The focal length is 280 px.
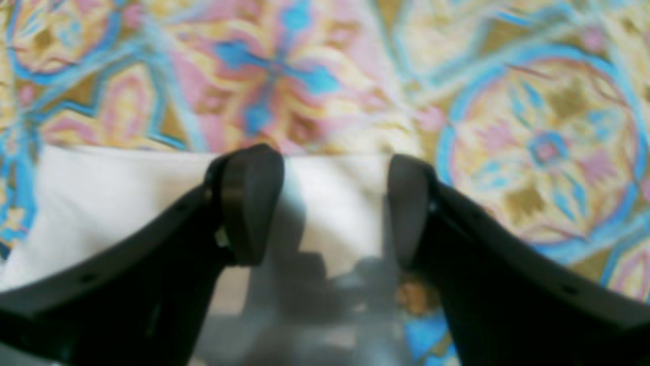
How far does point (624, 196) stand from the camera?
0.115 meters

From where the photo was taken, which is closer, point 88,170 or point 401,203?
point 401,203

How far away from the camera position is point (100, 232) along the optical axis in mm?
134

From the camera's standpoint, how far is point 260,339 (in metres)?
0.134

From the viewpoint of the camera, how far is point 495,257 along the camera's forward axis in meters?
0.061

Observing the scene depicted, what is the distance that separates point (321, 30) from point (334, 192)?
0.071 metres

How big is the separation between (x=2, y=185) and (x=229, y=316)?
0.460ft

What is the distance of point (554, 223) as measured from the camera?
0.388 feet

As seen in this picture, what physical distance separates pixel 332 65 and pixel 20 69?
6.24 inches

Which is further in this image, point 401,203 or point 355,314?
point 355,314

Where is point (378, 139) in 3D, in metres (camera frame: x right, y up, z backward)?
(0.023, 0.019, -0.123)

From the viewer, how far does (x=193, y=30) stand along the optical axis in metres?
0.127

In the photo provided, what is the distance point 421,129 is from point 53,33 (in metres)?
0.183

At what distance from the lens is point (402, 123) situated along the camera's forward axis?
121mm

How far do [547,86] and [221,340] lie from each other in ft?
0.609

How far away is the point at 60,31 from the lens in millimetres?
134

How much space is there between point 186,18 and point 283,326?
150 mm

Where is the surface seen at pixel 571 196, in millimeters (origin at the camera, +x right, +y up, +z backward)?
(104, -6, -117)

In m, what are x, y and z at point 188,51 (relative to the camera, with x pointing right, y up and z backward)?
(-0.063, 0.061, -0.128)

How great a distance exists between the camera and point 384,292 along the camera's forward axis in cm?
12.8
